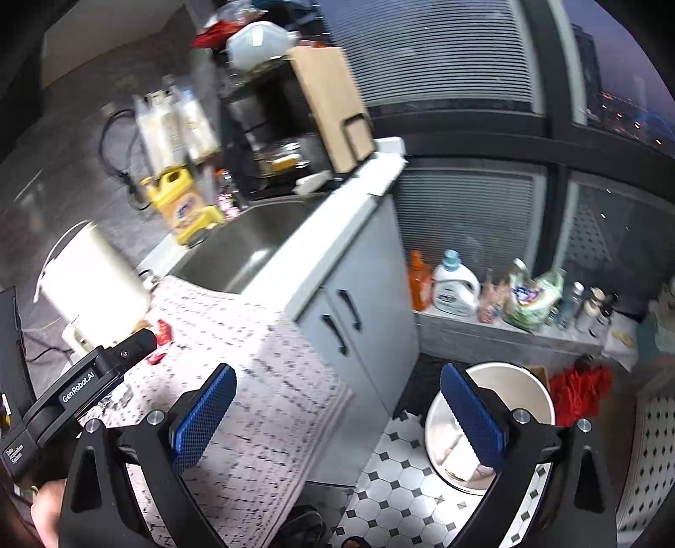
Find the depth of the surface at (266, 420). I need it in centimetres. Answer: Looks like 33.6 cm.
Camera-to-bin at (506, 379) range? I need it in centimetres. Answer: It's about 40.1 cm away.
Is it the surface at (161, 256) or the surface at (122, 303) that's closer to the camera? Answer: The surface at (122, 303) is closer.
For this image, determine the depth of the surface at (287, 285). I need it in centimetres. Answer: It's roughly 38.1 cm from the lens.
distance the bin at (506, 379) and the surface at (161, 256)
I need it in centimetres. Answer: Around 95.5 cm, point to point.
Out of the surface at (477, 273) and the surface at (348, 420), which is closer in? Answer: The surface at (348, 420), by the look of it.
